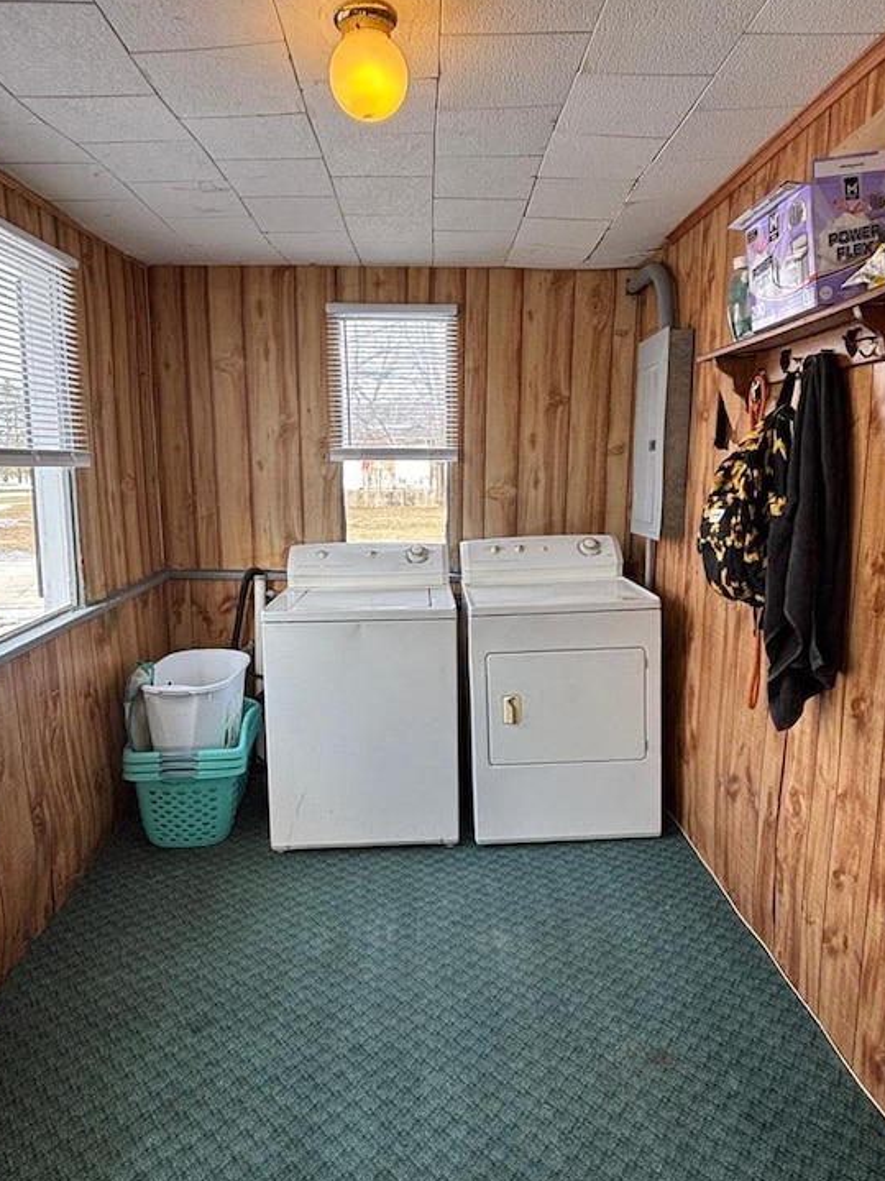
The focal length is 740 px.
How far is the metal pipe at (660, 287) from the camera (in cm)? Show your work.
Opposite edges: (658, 261), (658, 328)
Physical span ≈ 24.5 cm
Apparent span = 328 − 261 = 67 px
Depth = focal length × physical span ÷ apparent span = 740 × 24.5 ÷ 67 = 270.6 cm
